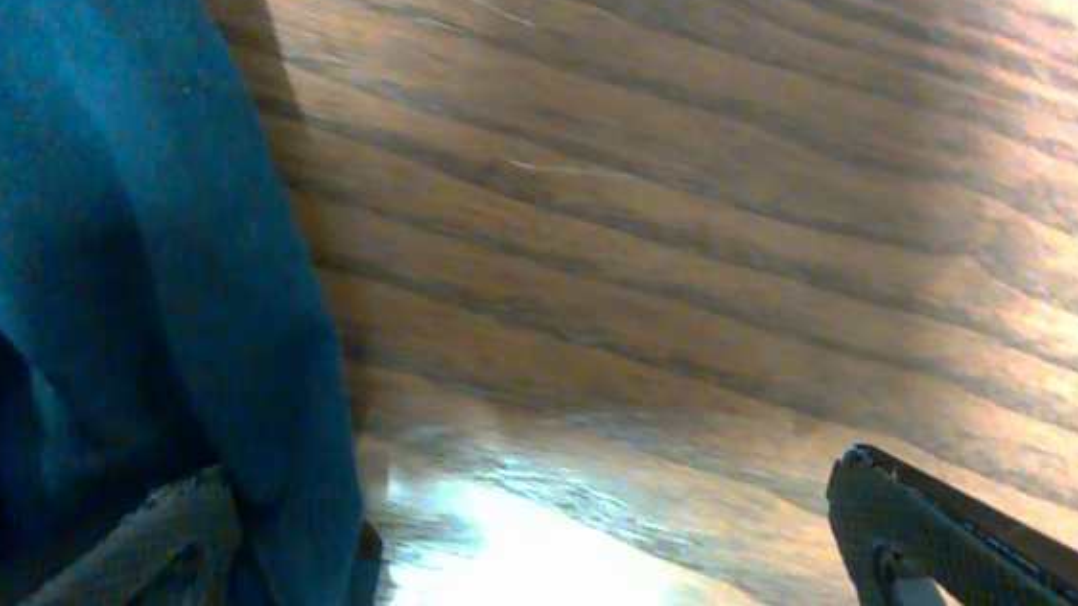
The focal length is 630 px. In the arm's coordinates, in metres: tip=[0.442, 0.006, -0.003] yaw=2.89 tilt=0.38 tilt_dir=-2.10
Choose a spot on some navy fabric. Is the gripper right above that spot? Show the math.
Navy fabric: at (119, 271)
Spot straight below the gripper: (527, 456)
Error right in the image ≈ -0.062 m
Error up in the image ≈ 0.032 m
Image right, in the arm's axes = (cos(yaw), sin(yaw)) = (cos(2.89), sin(2.89)) = (-0.969, 0.249)
Image up, in the arm's axes = (-sin(yaw), cos(yaw)) = (-0.249, -0.969)
Move = error right × image right + error up × image up = -0.062 × (-0.969, 0.249) + 0.032 × (-0.249, -0.969) = (0.052, -0.046) m
New position = tip + move = (0.442, 0.006) + (0.052, -0.046) = (0.494, -0.040) m
Length of the move = √(0.052² + (-0.046)²) = 0.069 m
Lined up (within 0.02 m)? 0.069 ≥ 0.02, so no
